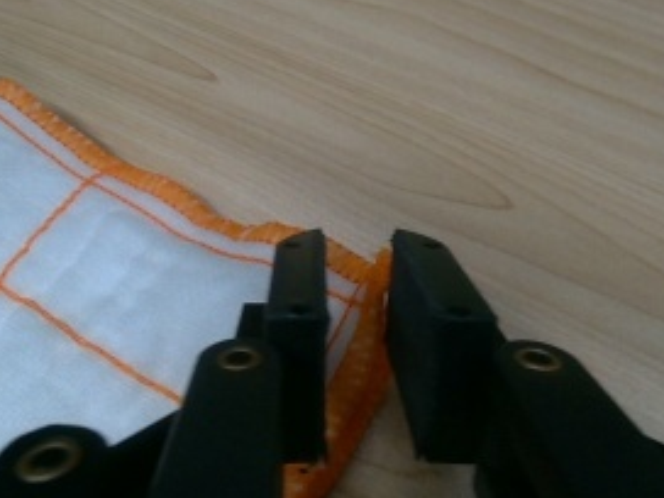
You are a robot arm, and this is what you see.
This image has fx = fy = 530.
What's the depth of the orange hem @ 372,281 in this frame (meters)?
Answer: Its depth is about 0.109 m.
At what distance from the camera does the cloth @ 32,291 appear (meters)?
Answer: The depth is 0.131 m.
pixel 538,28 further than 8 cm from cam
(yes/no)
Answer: yes
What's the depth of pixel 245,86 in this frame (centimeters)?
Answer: 16.6 cm, roughly.
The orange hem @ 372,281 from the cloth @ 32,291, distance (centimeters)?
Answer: About 8.8 cm apart.
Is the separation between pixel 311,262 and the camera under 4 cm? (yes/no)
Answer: no
